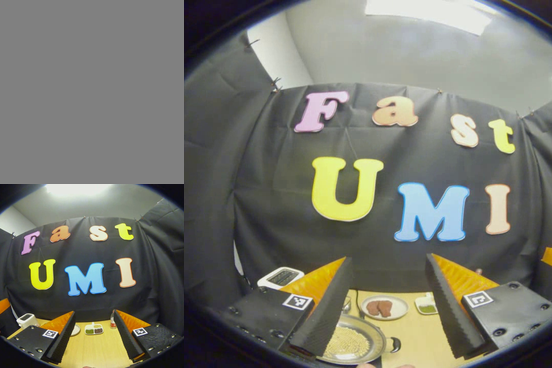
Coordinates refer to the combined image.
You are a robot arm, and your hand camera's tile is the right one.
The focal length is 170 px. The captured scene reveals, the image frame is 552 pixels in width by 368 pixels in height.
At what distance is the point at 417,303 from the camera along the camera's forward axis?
58.0cm

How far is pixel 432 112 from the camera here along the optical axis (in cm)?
91.5

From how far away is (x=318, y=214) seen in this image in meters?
0.803

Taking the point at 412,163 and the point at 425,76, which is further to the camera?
the point at 425,76

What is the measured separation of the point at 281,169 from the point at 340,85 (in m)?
0.873

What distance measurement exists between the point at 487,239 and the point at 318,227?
3.037ft

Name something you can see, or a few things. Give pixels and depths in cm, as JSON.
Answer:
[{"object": "plate", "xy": [385, 307], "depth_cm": 56.9}, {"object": "white toaster", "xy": [281, 277], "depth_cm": 53.4}]

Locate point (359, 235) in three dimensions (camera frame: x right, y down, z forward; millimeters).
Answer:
(-43, 289, 777)

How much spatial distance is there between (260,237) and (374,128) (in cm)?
103.6

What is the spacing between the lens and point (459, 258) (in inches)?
27.18

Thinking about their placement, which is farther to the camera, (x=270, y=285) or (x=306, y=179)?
(x=306, y=179)

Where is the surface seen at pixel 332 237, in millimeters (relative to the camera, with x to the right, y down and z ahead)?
(-190, 308, 785)

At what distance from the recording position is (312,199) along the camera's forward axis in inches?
32.33

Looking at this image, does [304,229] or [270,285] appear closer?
[270,285]

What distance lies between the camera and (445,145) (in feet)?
2.763

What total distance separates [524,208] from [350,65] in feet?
10.466

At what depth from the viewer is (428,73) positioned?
6.358 ft

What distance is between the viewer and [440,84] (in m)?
2.089
